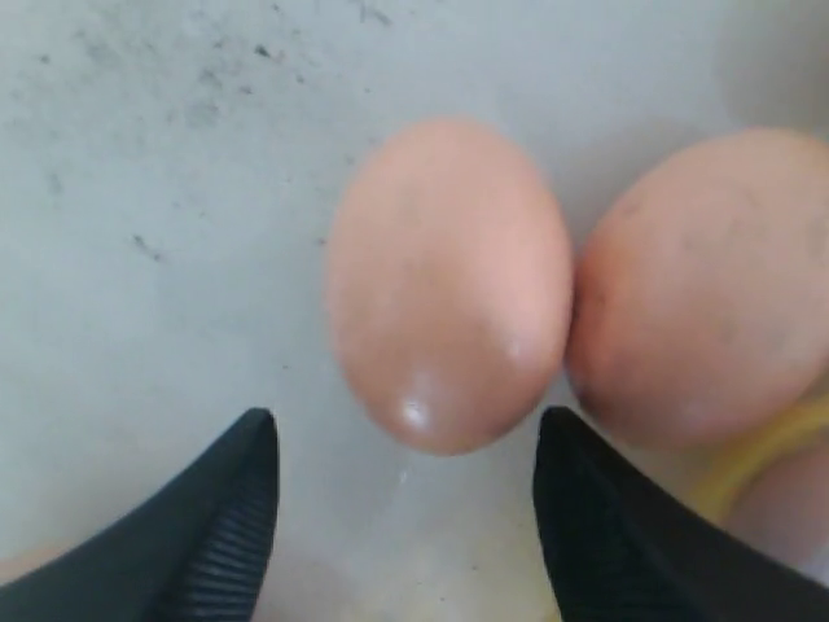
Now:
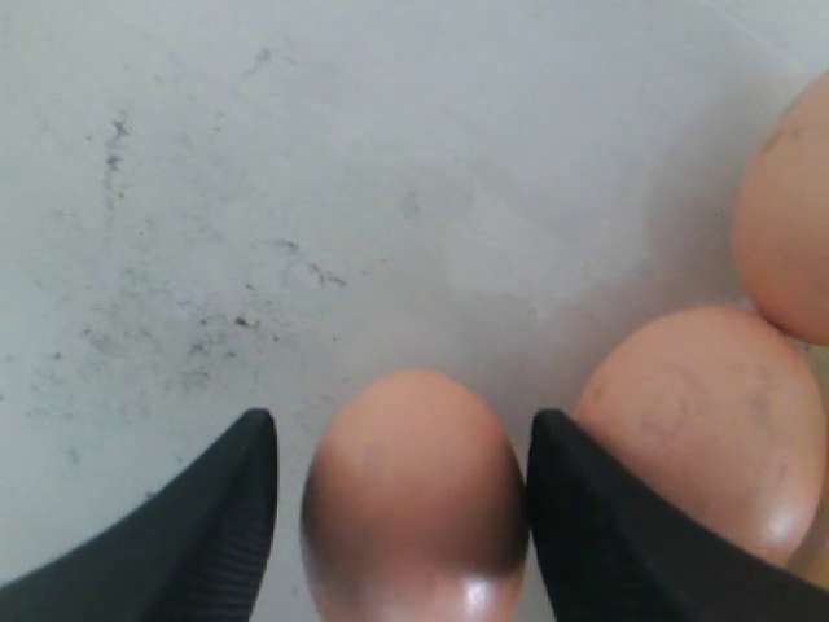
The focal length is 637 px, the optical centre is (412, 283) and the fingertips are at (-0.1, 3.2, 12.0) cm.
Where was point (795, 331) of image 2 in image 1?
out of view
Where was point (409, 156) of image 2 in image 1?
out of view
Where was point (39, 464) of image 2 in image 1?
[15, 186]
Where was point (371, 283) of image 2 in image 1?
[418, 27]
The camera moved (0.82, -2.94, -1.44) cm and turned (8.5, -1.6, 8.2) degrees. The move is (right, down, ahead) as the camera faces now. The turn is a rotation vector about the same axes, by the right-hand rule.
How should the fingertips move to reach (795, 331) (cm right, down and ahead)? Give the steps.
Same point in image 1: out of view, so can't triangulate
Depth by eye ≈ 11.2 cm
Right of the camera = (x − centre x) × depth ÷ focal length = (795 − 412) × 11.2 ÷ 637 = 6.7 cm
Down from the camera = (y − centre y) × depth ÷ focal length = (331 − 283) × 11.2 ÷ 637 = 0.8 cm
Offset = (right, down, depth) − fingertips = (6.7, 0.8, 11.2) − (-0.1, 3.2, 12.0) = (6.8, -2.4, -0.8) cm
Between the fingers? no
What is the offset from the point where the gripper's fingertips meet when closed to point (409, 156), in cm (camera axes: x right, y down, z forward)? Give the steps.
Same point in image 1: out of view, so can't triangulate
Depth by eye ≈ 13.6 cm
Right of the camera = (x − centre x) × depth ÷ focal length = (409 − 412) × 13.6 ÷ 637 = -0.1 cm
Down from the camera = (y − centre y) × depth ÷ focal length = (156 − 283) × 13.6 ÷ 637 = -2.7 cm
Offset = (right, down, depth) − fingertips = (-0.1, -2.7, 13.6) − (-0.1, 3.2, 12.0) = (0.0, -5.9, 1.6) cm
Between the fingers? no
